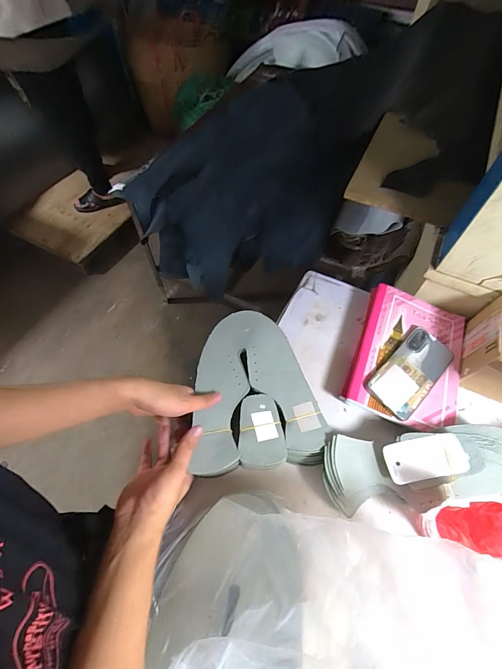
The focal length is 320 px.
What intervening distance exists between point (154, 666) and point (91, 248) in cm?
197.8

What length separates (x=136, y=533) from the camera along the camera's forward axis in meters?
0.348

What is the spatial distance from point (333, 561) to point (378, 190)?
0.628 metres

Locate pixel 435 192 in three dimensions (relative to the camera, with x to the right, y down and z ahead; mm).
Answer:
(368, -282, 637)

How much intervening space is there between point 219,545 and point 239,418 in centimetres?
16.7

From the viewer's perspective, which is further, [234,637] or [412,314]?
[412,314]

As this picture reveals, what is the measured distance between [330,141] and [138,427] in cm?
130.3

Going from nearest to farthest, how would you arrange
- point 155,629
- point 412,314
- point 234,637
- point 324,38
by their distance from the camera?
point 234,637 → point 155,629 → point 412,314 → point 324,38

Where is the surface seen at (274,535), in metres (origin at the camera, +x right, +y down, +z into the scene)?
(0.025, 0.212, 0.337)

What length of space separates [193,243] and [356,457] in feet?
2.476

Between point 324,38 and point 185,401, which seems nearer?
point 185,401

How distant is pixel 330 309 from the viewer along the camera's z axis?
65.3 centimetres

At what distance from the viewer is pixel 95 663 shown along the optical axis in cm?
26.3

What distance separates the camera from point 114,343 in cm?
168.3

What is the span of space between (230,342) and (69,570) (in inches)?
14.24

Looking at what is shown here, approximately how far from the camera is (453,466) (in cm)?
43.6

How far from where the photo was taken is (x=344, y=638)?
348 millimetres

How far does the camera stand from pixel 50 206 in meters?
1.995

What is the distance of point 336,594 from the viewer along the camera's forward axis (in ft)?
1.216

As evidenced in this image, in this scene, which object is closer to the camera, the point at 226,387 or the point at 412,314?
the point at 226,387

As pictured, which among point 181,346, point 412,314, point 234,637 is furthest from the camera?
point 181,346

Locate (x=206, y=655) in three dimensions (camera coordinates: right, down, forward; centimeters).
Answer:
(-4.1, 29.6, 29.5)

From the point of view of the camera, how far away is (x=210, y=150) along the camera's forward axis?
3.618 ft
